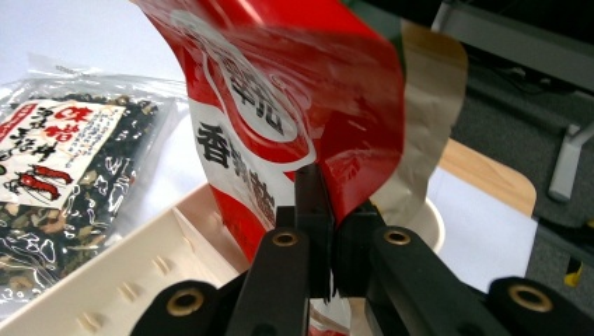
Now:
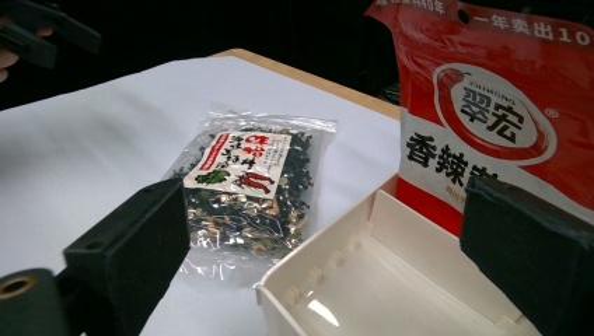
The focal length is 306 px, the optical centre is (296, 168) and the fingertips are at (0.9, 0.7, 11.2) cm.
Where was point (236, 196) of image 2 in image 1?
[3, 207]
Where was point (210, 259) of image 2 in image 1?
out of view
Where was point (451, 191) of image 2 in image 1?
[252, 201]
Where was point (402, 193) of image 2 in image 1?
[220, 202]
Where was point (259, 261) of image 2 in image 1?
[17, 305]
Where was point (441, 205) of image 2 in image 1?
[251, 218]
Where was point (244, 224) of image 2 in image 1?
[4, 251]
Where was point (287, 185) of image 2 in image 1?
[93, 184]
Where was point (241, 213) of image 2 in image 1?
[5, 233]
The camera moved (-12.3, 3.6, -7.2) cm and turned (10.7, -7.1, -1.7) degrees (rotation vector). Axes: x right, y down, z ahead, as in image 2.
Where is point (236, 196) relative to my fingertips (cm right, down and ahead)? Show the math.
Match in image 1: (3, 207)
Lens distortion: small
Without the rotation = (3, 207) rotated by (-10.7, 7.1, 1.7) degrees = (58, 252)
Shift in x = 58 - 236 = -178 px
Pixels from centre = 58 - 296 = -238 px
Depth = (focal length · move right - pixels from centre · move ahead) / shift = (306 · (-12.3) - (-238) · (-7.2)) / (-178) = (-3763.8 - 1713.6) / (-178) = -5477.4 / (-178) = 30.8 cm
Right of the camera = (x - centre x) · depth / focal length = (236 - 296) · 30.8 / 306 = -6.0 cm
Down from the camera = (y - centre y) · depth / focal length = (196 - 168) · 30.8 / 306 = 2.8 cm
From the fingertips = (right, down, depth) - fingertips = (-6.0, 2.8, 30.8) - (0.9, 0.7, 11.2) = (-6.9, 2.1, 19.6) cm
Would closing now pinch that exact spot? no
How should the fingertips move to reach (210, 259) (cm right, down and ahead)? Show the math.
Match in image 1: out of view, so can't triangulate
Depth by eye ≈ 26.5 cm
Right of the camera = (x - centre x) · depth / focal length = (210 - 296) · 26.5 / 306 = -7.4 cm
Down from the camera = (y - centre y) · depth / focal length = (259 - 168) · 26.5 / 306 = 7.9 cm
From the fingertips = (right, down, depth) - fingertips = (-7.4, 7.9, 26.5) - (0.9, 0.7, 11.2) = (-8.3, 7.2, 15.3) cm
Would closing now pinch that exact spot? no
